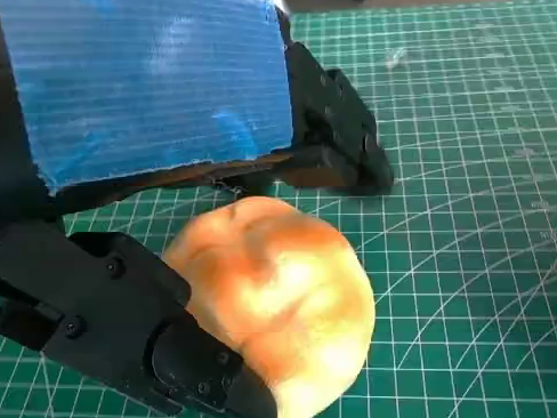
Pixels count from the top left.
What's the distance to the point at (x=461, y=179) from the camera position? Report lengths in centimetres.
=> 20.3 centimetres
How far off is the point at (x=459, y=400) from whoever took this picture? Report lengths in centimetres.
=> 14.6 centimetres
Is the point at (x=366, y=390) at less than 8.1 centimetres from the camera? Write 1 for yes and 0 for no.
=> 0
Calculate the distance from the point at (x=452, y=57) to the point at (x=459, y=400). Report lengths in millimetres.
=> 193 millimetres
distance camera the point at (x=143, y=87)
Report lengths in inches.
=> 2.5 inches
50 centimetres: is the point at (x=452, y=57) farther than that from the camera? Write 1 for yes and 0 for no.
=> 0
